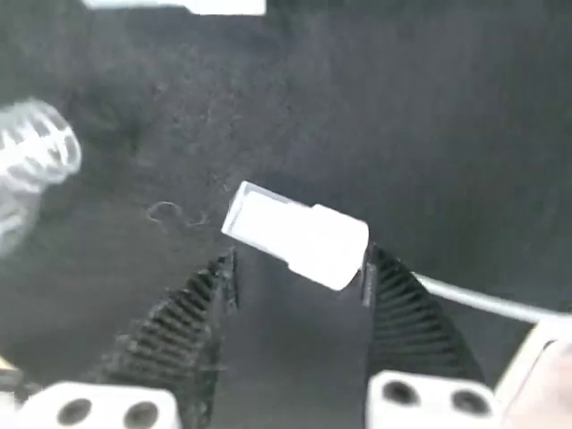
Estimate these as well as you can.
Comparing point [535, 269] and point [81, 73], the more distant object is point [535, 269].
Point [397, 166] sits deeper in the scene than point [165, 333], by 0.030 m.
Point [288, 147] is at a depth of 0.123 m.
